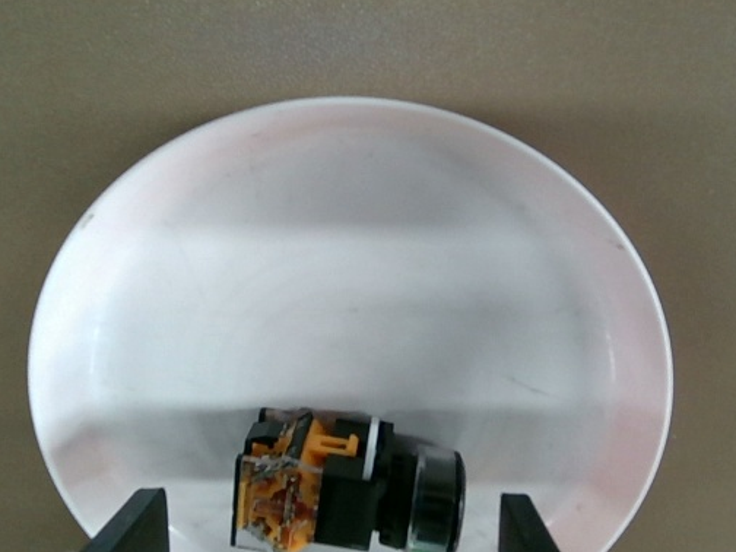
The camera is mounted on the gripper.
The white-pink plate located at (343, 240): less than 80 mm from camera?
Nope.

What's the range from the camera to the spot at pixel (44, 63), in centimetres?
Around 15.2 cm.

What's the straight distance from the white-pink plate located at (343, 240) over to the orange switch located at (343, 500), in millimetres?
Around 75 mm.

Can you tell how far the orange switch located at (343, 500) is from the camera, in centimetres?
Around 16.0 cm.

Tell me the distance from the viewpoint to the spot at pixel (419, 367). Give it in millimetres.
Around 178 mm.

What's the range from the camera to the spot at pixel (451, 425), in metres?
Around 0.184 m.

